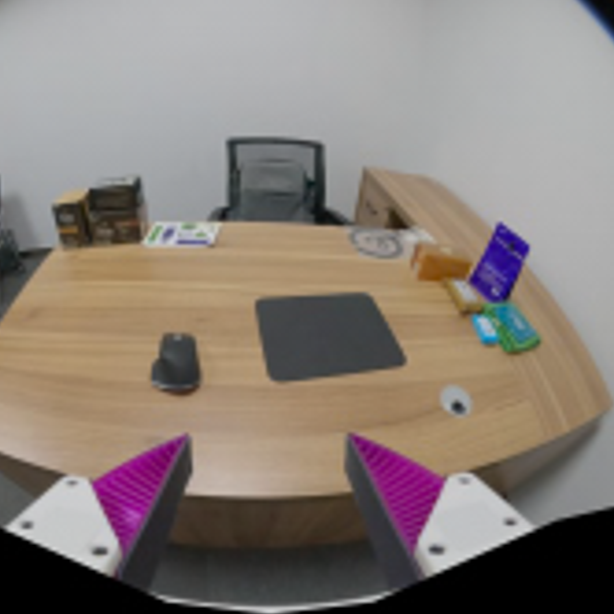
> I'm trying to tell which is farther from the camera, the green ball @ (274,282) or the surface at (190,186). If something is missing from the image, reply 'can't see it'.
can't see it
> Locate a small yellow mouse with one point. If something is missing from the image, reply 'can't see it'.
can't see it
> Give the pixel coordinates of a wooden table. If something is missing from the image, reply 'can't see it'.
(79,371)
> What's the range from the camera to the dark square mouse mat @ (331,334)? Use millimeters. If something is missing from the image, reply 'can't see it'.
The distance between the lens and the dark square mouse mat @ (331,334) is 602 millimeters.
